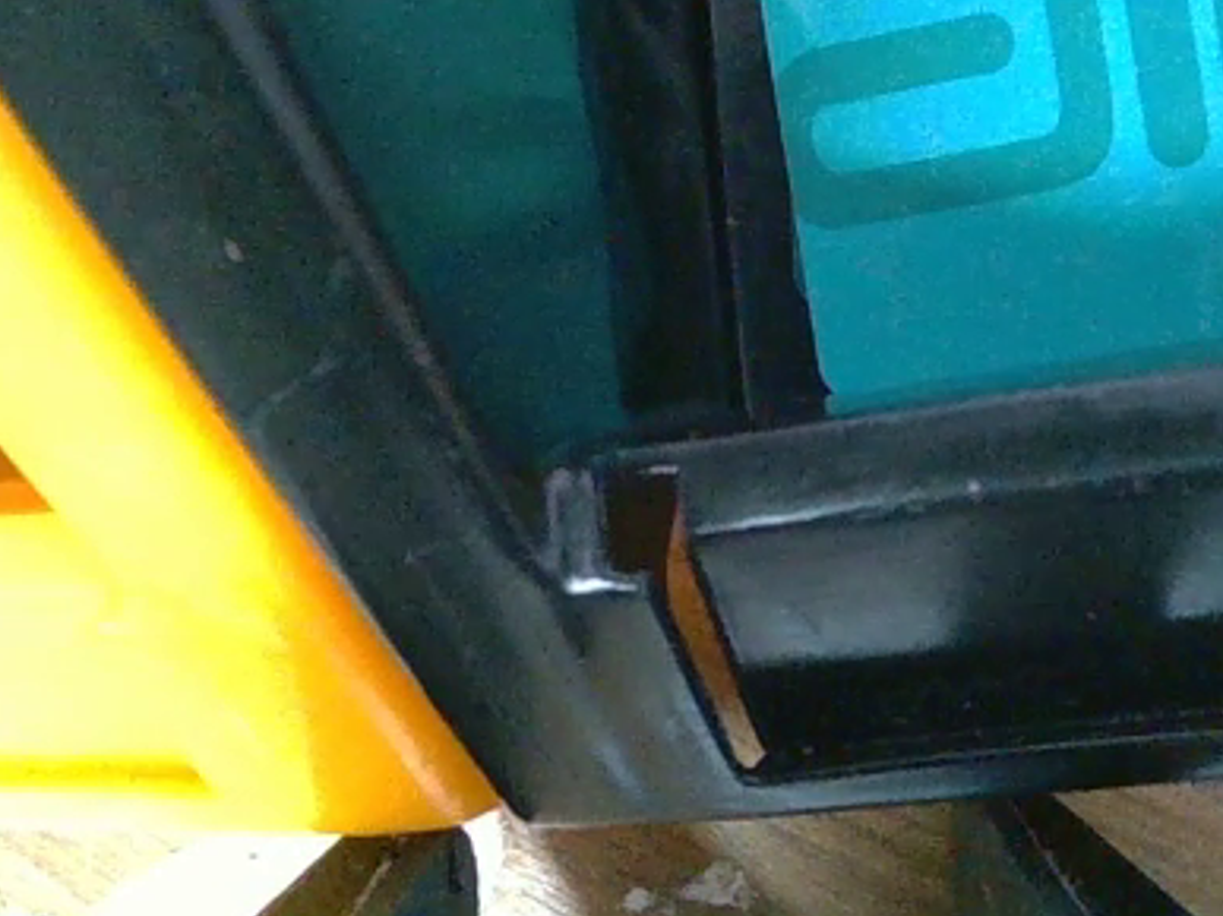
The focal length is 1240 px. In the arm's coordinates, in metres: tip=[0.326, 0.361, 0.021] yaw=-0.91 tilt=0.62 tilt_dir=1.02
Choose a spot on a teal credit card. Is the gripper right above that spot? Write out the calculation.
Teal credit card: pixel (1221, 7)
Spot straight below the gripper: (731, 836)
Offset right in the picture ≈ 0.040 m
Offset up in the picture ≈ 0.059 m
Picture right, in the arm's axes = (cos(yaw), sin(yaw)) = (cos(-0.91), sin(-0.91)) = (0.614, -0.790)
Picture up, in the arm's axes = (-sin(yaw), cos(yaw)) = (0.790, 0.614)
Move = offset right * picture right + offset up * picture up = 0.040 * (0.614, -0.790) + 0.059 * (0.790, 0.614) = (0.071, 0.005) m
Goal = tip + move = (0.326, 0.361) + (0.071, 0.005) = (0.397, 0.366) m
Length of the move = sqrt(0.071^2 + 0.005^2) = 0.071 m
Lined up (within 0.02 m)? 0.071 >= 0.02, so no
